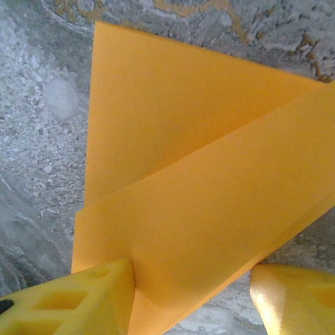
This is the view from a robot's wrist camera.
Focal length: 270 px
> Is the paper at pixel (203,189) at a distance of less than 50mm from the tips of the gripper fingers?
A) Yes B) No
A) Yes
